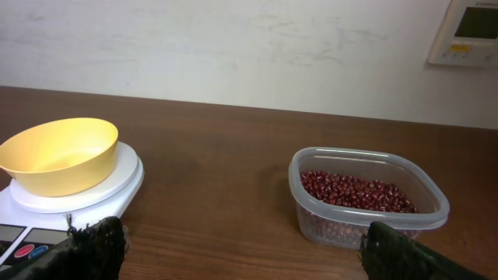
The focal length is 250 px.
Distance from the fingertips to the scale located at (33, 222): 11.4 inches.
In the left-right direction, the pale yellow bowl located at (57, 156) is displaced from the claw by 9.9 inches to the left.
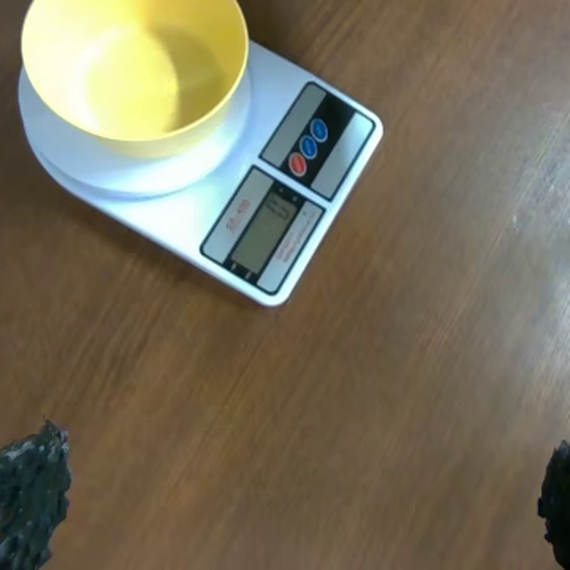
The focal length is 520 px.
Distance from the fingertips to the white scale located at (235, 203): 9.8 inches.
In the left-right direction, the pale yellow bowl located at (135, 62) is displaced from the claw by 4.4 inches to the left.
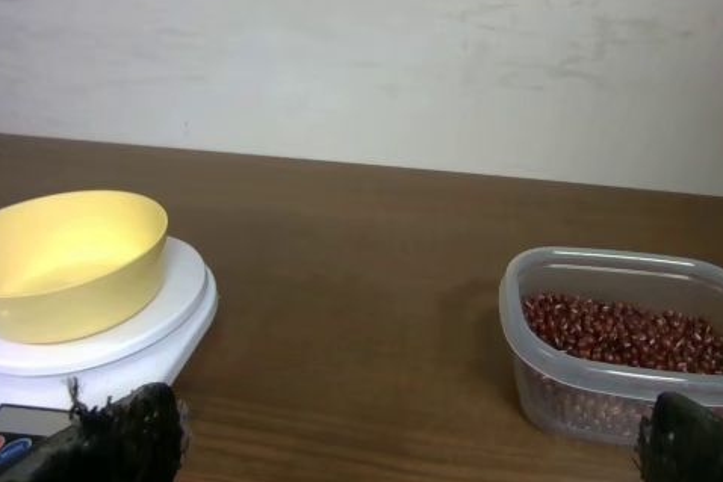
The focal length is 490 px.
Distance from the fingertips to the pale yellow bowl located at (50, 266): 13.6 inches.
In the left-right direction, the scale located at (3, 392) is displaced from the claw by 9.0 inches to the left.
